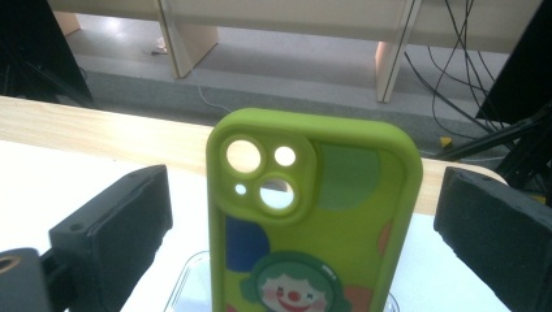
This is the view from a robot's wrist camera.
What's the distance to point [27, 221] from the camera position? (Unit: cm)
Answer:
24.1 centimeters
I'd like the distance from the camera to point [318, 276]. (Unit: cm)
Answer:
11.8 centimeters
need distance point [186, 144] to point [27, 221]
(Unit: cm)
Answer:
16.1 centimeters
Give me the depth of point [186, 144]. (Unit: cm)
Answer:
34.1 centimeters
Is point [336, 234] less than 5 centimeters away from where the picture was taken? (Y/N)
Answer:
N
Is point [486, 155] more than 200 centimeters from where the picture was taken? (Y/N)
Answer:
N
